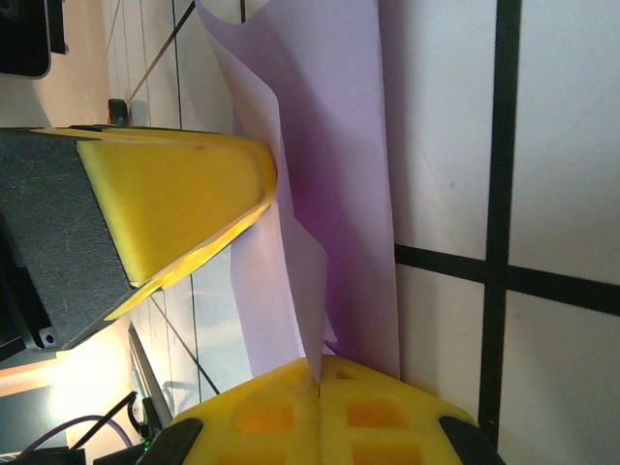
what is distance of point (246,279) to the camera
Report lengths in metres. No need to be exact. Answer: 0.15 metres
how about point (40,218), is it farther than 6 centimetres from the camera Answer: yep
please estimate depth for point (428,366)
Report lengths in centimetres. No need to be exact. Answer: 8 centimetres
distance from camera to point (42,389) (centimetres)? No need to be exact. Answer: 61 centimetres
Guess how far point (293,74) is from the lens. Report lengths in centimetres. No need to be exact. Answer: 10 centimetres
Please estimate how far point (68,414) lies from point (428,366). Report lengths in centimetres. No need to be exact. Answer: 76 centimetres
